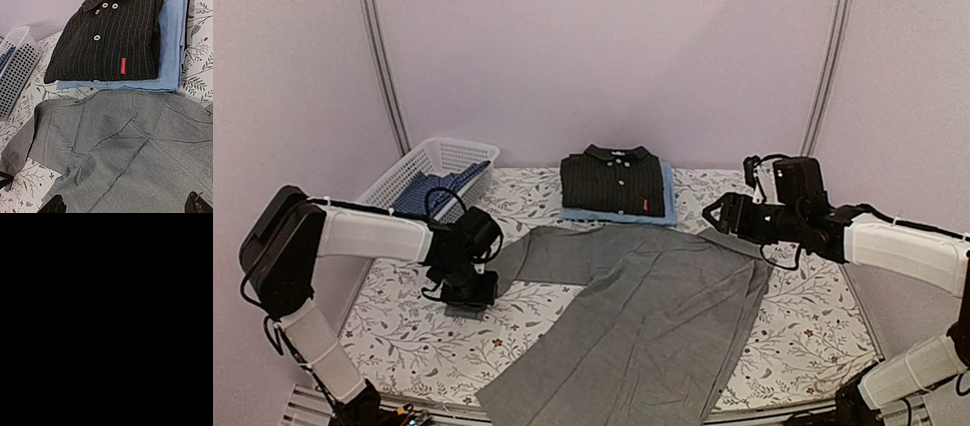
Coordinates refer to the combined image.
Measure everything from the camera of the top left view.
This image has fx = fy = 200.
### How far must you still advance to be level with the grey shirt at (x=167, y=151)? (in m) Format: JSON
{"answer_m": 0.150}

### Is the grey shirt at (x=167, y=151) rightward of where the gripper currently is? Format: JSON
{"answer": true}

